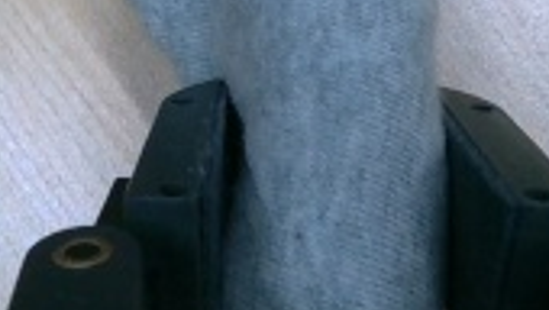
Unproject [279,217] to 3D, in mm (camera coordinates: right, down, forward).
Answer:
(0, 7, 76)

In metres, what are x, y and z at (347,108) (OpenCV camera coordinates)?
(0.008, -0.005, 0.075)

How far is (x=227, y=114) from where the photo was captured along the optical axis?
3.52 inches

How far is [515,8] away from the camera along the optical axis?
4.92 inches

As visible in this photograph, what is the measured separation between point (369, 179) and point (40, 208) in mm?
72

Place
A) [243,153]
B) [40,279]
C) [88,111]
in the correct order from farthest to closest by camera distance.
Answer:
[88,111]
[243,153]
[40,279]

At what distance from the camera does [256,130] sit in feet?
0.264

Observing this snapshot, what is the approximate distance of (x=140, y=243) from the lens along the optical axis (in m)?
0.070

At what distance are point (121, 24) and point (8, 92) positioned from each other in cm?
2.5

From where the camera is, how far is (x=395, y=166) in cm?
7.7

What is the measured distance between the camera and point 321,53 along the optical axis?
75 mm

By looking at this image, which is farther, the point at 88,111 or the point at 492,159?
the point at 88,111

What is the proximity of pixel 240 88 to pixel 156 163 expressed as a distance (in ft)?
0.049

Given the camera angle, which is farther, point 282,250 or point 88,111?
point 88,111

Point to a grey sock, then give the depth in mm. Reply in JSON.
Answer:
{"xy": [318, 134], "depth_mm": 76}

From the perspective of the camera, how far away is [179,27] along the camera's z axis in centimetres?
9.3

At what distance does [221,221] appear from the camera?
8.1 centimetres

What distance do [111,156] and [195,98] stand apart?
0.043 m
